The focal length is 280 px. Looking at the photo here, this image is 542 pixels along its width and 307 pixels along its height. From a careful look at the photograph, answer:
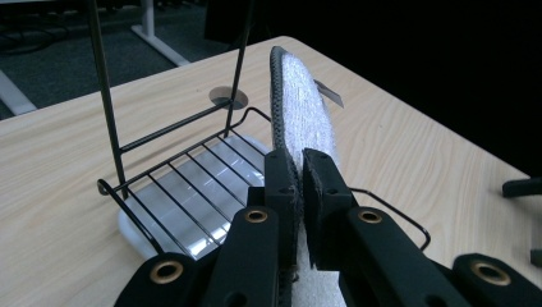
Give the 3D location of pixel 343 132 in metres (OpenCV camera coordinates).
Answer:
(0.094, -0.028, 0.363)

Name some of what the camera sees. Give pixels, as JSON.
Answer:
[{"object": "wire floor", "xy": [192, 192]}, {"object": "pale tray", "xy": [137, 230]}]

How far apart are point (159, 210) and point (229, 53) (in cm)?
29.6

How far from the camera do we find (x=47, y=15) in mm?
1598

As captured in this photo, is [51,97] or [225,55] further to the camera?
[51,97]

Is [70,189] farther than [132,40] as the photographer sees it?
No

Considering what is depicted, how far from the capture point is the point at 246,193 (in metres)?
0.25

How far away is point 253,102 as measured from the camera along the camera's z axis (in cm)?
35.8

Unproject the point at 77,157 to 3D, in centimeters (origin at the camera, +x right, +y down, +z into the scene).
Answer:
(-16.5, 0.4, 23.5)

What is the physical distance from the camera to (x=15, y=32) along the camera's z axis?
4.674ft

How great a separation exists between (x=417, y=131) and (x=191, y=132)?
0.33 meters

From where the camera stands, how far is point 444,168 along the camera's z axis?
37.0 centimetres

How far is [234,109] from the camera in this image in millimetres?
339

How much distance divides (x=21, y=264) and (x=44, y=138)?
4.45 inches

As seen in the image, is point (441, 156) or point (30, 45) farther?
point (30, 45)

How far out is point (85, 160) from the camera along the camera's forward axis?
235 mm

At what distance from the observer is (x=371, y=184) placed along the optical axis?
0.31m

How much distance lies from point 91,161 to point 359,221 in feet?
0.80
